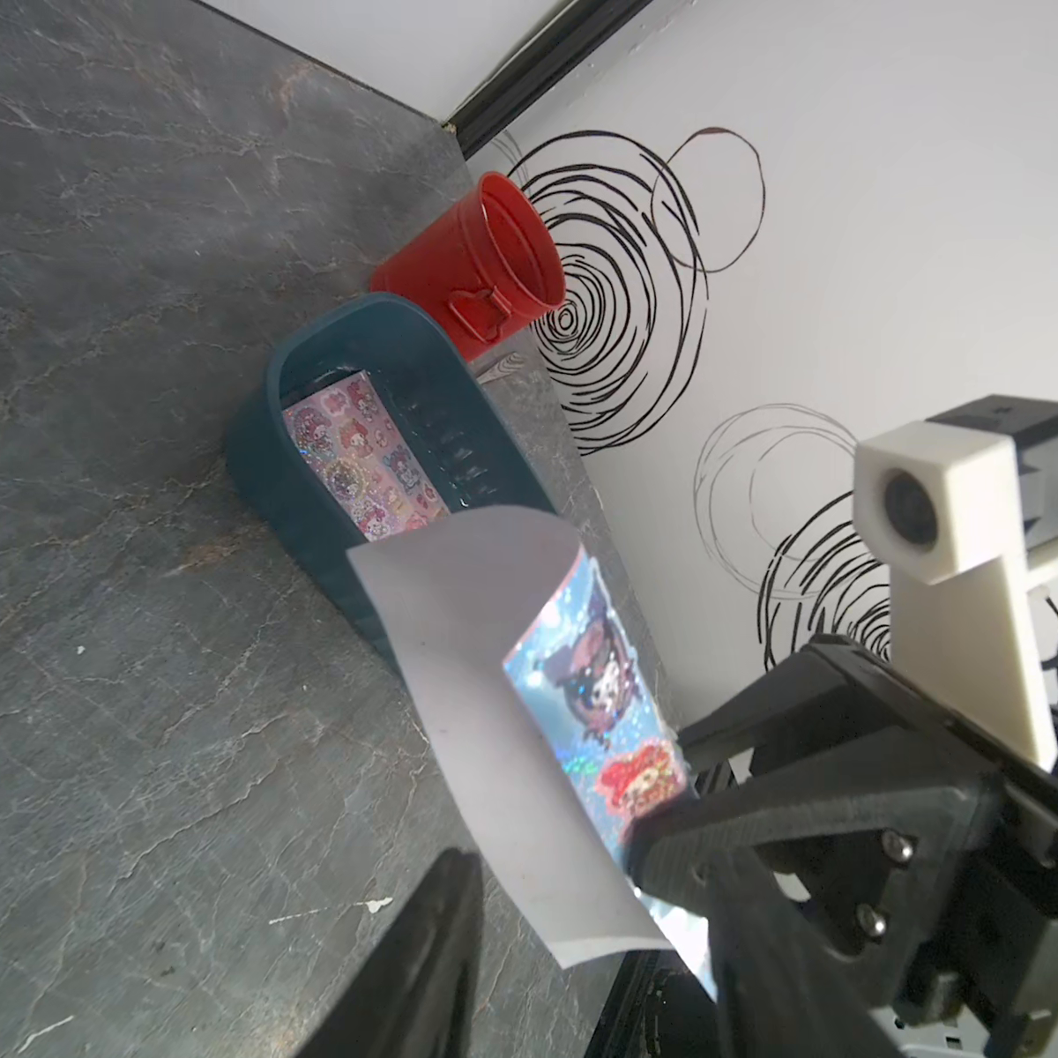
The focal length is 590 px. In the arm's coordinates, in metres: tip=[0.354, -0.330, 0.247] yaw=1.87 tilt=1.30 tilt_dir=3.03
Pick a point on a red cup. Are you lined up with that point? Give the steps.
Red cup: pixel (478, 270)
Spot straight below the gripper: (27, 930)
Error right in the picture ≈ 0.059 m
Error up in the picture ≈ 0.355 m
Picture right, in the arm's axes = (cos(yaw), sin(yaw)) = (cos(1.87), sin(1.87)) = (-0.295, 0.956)
Picture up, in the arm's axes = (-sin(yaw), cos(yaw)) = (-0.956, -0.295)
Move = error right × picture right + error up × picture up = 0.059 × (-0.295, 0.956) + 0.355 × (-0.956, -0.295) = (-0.357, -0.048) m
Goal = tip + move = (0.354, -0.330) + (-0.357, -0.048) = (-0.003, -0.378) m
Distance to move = √((-0.357)² + (-0.048)²) = 0.360 m
Lined up (within 0.02 m)? 0.360 ≥ 0.02, so no
